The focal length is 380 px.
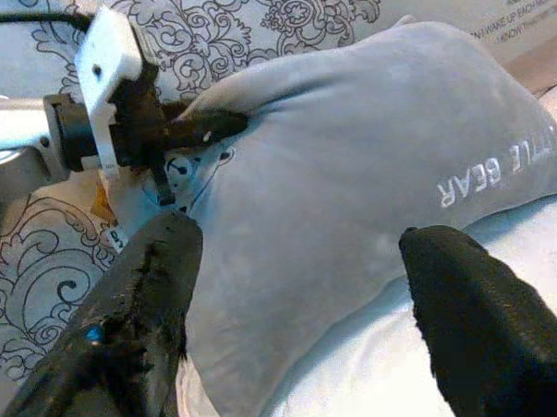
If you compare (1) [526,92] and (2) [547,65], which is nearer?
(1) [526,92]

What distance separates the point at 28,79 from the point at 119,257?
331 mm

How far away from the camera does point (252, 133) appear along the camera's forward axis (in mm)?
278

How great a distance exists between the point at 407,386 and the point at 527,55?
54.7 centimetres

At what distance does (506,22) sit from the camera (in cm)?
54.0

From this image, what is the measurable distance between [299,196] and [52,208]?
22.4 cm

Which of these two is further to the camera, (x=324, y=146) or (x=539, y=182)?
(x=539, y=182)

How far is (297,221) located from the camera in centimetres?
26.1

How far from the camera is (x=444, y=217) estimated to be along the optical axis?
0.961ft

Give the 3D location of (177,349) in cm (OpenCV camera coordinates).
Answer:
(-2.0, 2.8, 7.4)

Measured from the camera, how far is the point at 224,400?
0.884ft

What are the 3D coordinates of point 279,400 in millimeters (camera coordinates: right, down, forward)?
(0, 146, 286)

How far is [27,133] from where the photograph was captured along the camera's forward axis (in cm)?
22.8

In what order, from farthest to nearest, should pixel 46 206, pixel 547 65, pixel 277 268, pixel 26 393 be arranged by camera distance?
pixel 547 65
pixel 46 206
pixel 277 268
pixel 26 393

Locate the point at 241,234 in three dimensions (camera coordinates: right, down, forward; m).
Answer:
(-0.026, 0.018, 0.258)

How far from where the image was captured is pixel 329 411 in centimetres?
26.7

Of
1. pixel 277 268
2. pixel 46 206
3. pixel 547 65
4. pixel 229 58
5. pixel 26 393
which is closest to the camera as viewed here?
pixel 26 393

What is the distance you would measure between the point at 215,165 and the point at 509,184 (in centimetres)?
24.3

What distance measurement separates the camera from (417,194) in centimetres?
28.3

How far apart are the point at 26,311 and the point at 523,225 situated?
17.67 inches

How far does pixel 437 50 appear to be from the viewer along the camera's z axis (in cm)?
33.3

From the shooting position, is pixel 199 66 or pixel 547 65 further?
pixel 547 65
